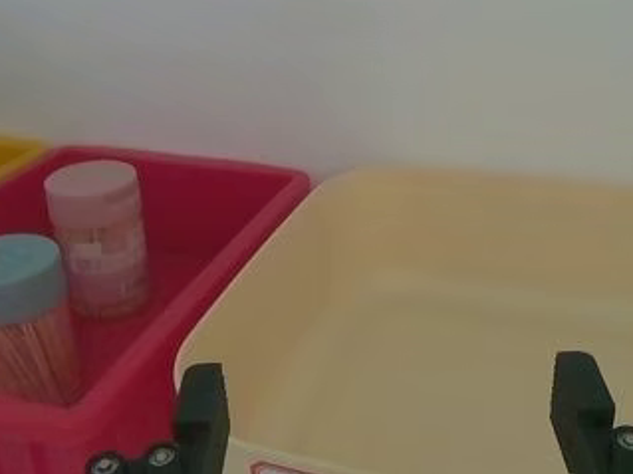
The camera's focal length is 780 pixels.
Between the spot at pixel [356, 286] and the cream tub at [391, 387], the more distant from the lens is the spot at pixel [356, 286].
Between the spot at pixel [203, 137] and the spot at pixel [554, 58], the more distant from the lens is the spot at pixel [203, 137].
The camera depth at the spot at pixel [389, 119] is eighteen inches.
The z-distance from the camera to the spot at pixel [570, 278] is seventeen inches.
